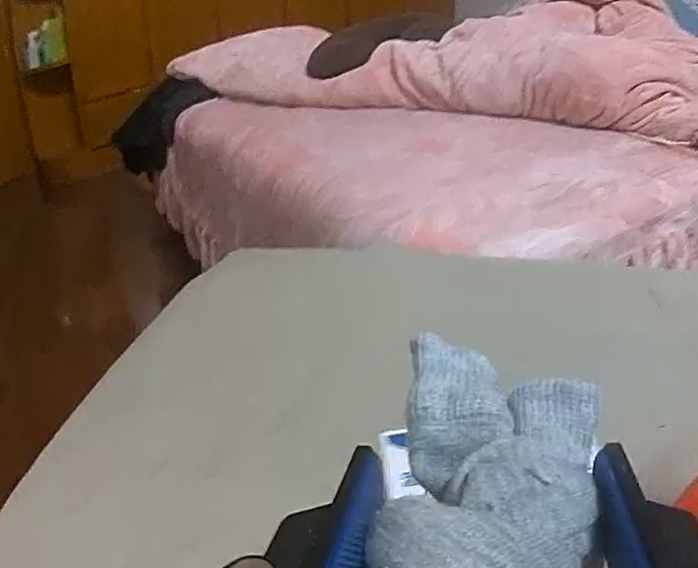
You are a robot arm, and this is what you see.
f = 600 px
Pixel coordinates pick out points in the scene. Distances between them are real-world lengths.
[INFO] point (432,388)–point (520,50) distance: 43.2 in
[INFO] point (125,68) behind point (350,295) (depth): 88.2 in
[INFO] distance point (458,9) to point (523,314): 139.3 in
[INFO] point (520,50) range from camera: 42.1 in
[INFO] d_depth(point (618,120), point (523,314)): 21.6 in
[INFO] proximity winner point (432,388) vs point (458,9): point (432,388)
